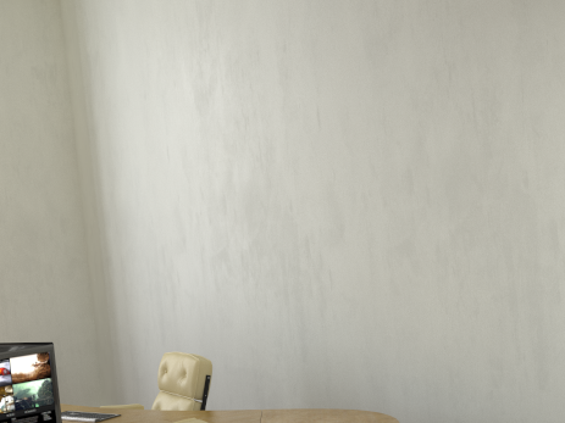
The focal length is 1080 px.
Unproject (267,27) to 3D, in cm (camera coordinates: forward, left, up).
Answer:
(740, 11, 123)

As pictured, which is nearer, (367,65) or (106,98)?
(367,65)

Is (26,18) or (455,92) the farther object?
(26,18)

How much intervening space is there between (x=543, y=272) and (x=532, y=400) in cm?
67

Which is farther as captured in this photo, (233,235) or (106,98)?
(106,98)

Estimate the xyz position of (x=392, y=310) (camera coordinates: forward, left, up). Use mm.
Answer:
(6613, -625, -584)

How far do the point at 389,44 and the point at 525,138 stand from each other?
111cm

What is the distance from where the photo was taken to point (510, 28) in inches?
225

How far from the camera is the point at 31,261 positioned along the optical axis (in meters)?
9.85

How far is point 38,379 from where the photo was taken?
18.8 feet

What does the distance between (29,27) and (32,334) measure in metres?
2.88

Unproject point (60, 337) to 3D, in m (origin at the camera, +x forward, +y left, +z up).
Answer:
(9.96, 2.06, -1.18)

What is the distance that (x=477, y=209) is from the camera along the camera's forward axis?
599 centimetres

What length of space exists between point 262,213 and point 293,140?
635 millimetres

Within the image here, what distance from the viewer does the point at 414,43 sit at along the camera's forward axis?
6274 millimetres

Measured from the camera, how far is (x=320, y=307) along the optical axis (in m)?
7.19

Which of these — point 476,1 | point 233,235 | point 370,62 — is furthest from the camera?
point 233,235

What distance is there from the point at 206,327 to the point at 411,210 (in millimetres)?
2554

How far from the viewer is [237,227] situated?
312 inches

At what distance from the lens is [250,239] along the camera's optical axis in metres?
7.80

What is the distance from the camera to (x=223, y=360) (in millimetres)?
8248

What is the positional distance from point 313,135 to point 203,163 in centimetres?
140

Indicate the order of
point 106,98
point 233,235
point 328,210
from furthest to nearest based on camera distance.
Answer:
point 106,98 → point 233,235 → point 328,210
